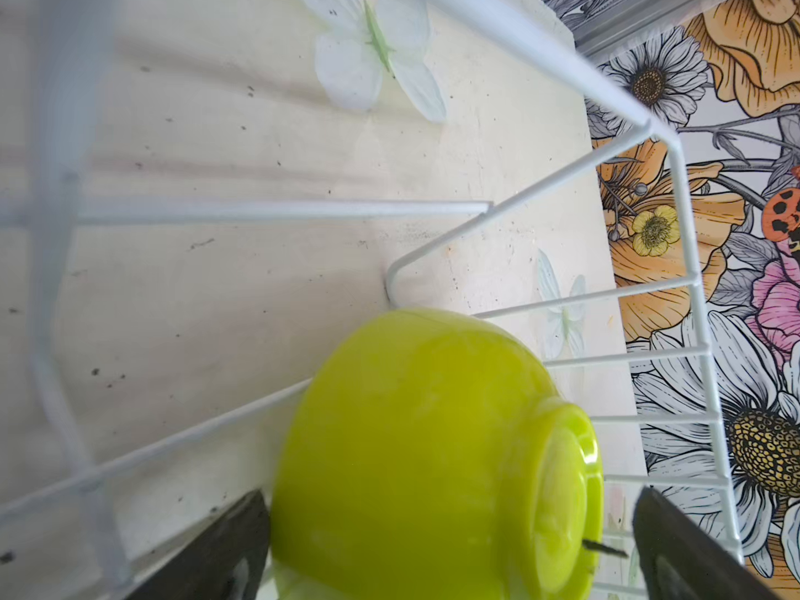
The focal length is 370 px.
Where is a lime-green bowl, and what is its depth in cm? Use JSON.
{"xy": [439, 494], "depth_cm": 8.2}
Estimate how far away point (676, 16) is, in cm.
43.2
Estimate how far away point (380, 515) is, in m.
0.082
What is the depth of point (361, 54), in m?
0.181
